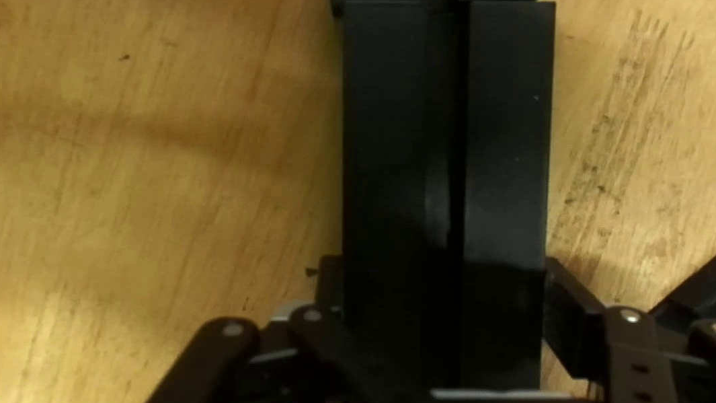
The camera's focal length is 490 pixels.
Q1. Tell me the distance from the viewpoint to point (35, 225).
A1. Approximately 6.6 in

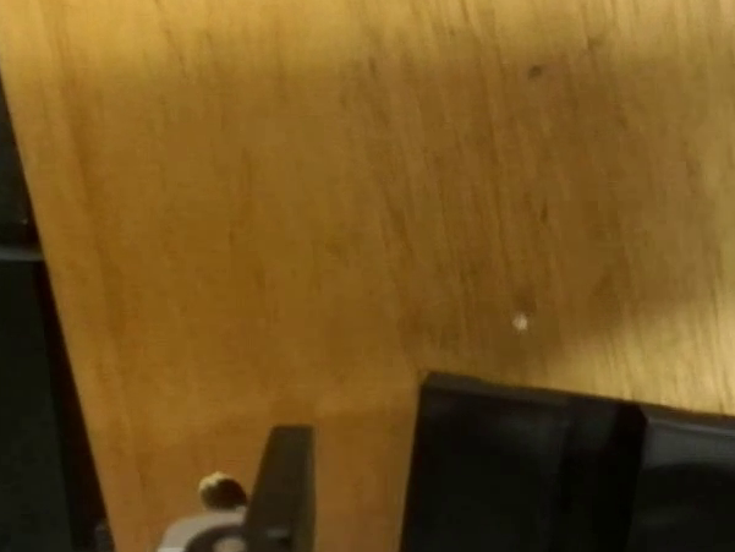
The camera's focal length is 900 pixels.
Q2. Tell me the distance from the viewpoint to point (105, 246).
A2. Approximately 6.8 in

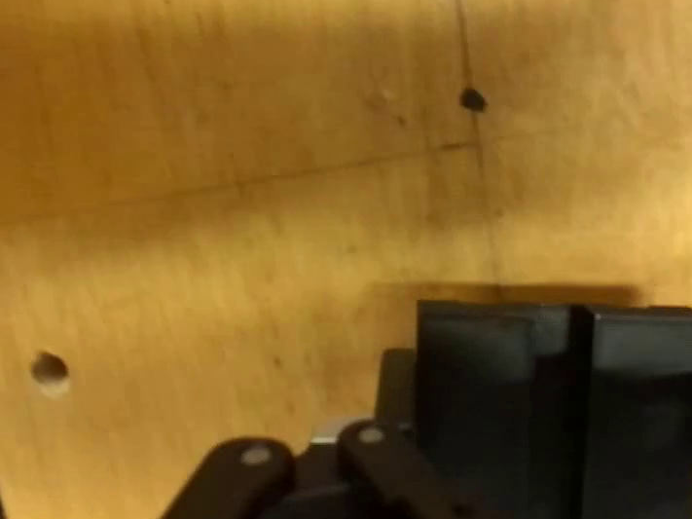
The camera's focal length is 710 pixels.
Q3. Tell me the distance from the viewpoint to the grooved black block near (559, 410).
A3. Approximately 5.8 in

